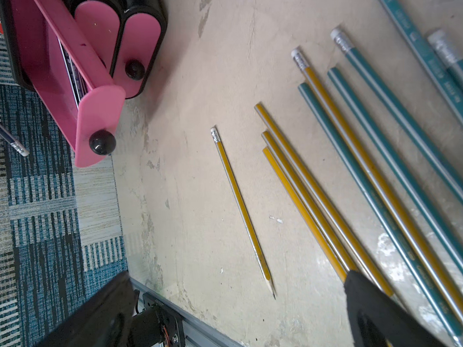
With a tolerance of 20 mm, is the gripper pointed at the yellow pencil @ (x=214, y=131)? Yes or no? No.
How far is it, along the gripper's heading, from the fingertips to the yellow pencil @ (x=214, y=131)? ~195 mm.
Which side of the fingers is the round black knob @ (x=103, y=140) on, and how far over? Left: 176 mm.
What's the remaining forward stroke to the round black knob @ (x=103, y=140)? ~201 mm.
